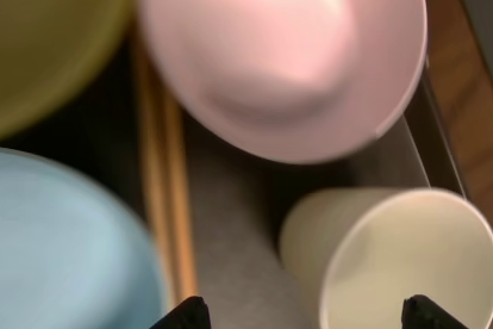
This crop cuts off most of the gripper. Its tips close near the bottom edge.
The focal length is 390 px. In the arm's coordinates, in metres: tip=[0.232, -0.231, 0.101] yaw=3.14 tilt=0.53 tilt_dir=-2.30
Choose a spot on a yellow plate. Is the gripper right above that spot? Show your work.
Yellow plate: pixel (23, 23)
Where the gripper would land: (222, 232)
Error right in the image: about -0.082 m
Error up in the image: about 0.094 m
Image right, in the arm's axes = (cos(yaw), sin(yaw)) = (cos(3.14), sin(3.14)) = (-1.000, 0.002)
Image up, in the arm's axes = (-sin(yaw), cos(yaw)) = (-0.002, -1.000)
Move = error right * image right + error up * image up = -0.082 * (-1.000, 0.002) + 0.094 * (-0.002, -1.000) = (0.082, -0.094) m
Goal = tip + move = (0.232, -0.231) + (0.082, -0.094) = (0.314, -0.325) m
Length of the move = sqrt(0.082^2 + (-0.094)^2) = 0.125 m
Lined up (within 0.02 m)? 0.125 >= 0.02, so no
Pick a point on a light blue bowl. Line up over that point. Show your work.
Light blue bowl: pixel (42, 291)
Where the gripper would land: (222, 232)
Error right in the image: about -0.080 m
Error up in the image: about -0.021 m
Image right, in the arm's axes = (cos(yaw), sin(yaw)) = (cos(3.14), sin(3.14)) = (-1.000, 0.002)
Image up, in the arm's axes = (-sin(yaw), cos(yaw)) = (-0.002, -1.000)
Move = error right * image right + error up * image up = -0.080 * (-1.000, 0.002) + (-0.021) * (-0.002, -1.000) = (0.080, 0.021) m
Goal = tip + move = (0.232, -0.231) + (0.080, 0.021) = (0.312, -0.210) m
Length of the move = sqrt(0.080^2 + 0.021^2) = 0.083 m
Lined up before moving (within 0.02 m)? 0.083 >= 0.02, so no
